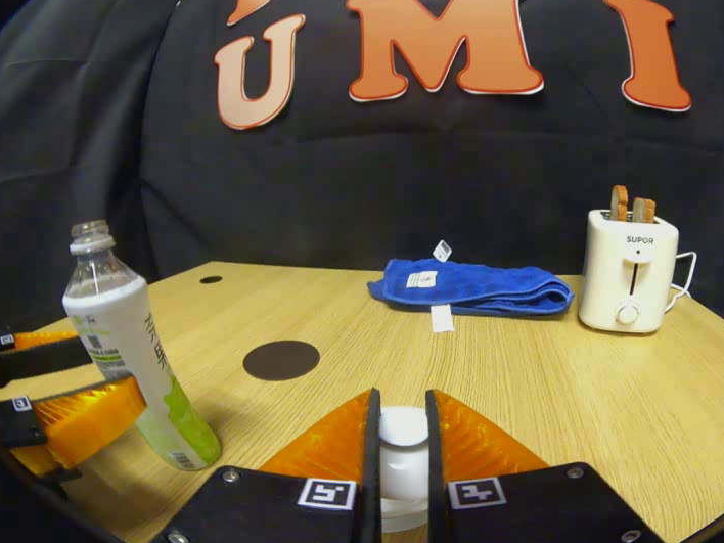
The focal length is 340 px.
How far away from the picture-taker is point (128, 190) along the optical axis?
0.799m

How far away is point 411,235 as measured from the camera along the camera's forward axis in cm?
59.9

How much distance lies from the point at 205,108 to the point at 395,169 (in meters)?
0.572

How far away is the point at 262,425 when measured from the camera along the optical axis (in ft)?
0.783

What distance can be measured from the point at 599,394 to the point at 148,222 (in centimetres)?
119.4

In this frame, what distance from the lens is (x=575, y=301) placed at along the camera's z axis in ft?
1.356

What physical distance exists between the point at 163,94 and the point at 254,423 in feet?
3.571

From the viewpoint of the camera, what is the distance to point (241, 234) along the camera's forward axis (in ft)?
2.515

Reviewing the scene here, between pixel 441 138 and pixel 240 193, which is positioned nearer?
pixel 441 138

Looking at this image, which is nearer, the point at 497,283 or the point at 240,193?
the point at 497,283

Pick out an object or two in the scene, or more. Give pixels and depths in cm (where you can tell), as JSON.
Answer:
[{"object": "dark coaster", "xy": [281, 360], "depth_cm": 34.7}, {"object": "teacup lid", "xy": [404, 461], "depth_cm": 10.4}, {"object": "wooden table", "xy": [662, 405]}]

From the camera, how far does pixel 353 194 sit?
615mm

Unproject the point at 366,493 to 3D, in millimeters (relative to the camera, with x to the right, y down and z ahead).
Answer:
(-1, 77, 78)

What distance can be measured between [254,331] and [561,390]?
0.374 metres

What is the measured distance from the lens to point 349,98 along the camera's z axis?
1.780ft

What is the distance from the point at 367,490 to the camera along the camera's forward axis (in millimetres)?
79

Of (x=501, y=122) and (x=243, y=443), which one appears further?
(x=501, y=122)

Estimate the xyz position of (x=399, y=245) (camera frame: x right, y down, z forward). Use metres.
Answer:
(0.071, -0.055, 0.617)
